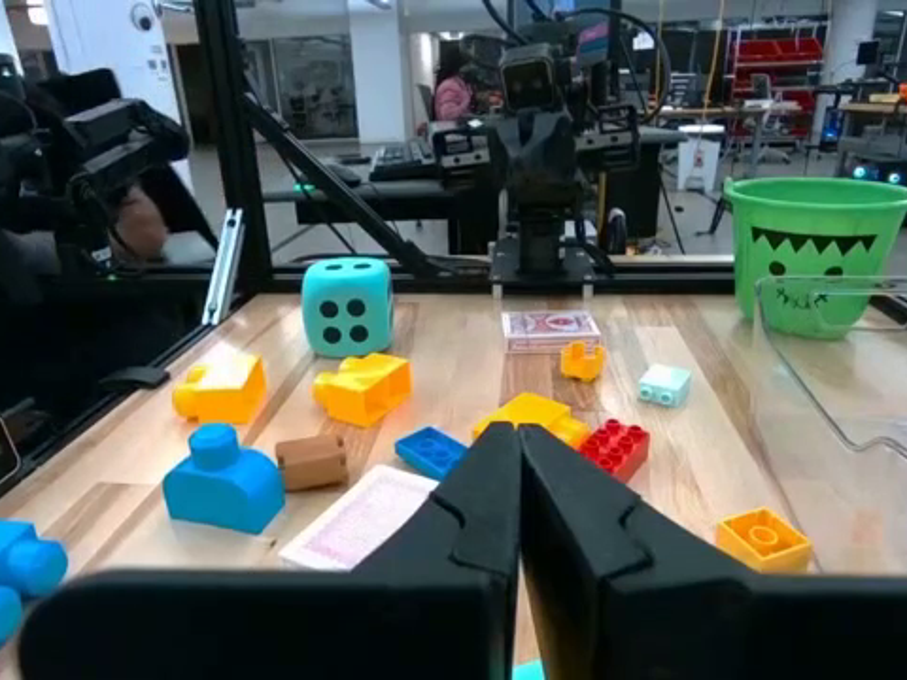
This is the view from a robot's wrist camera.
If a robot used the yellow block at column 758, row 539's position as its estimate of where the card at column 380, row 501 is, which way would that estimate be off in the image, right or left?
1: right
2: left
1
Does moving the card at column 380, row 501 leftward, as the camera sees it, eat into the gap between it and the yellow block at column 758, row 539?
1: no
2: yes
1
